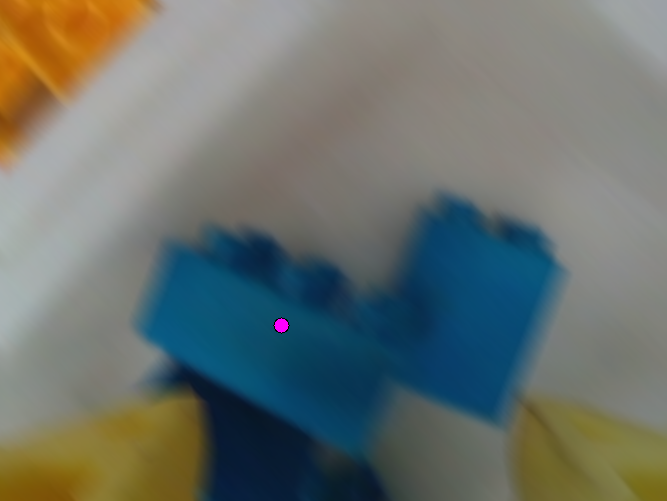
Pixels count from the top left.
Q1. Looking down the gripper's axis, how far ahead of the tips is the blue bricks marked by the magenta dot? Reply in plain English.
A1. Roughly 1.0 inches ahead of the tips.

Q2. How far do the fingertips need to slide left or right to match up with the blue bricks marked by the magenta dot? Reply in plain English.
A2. From here, 0.6 inches left.

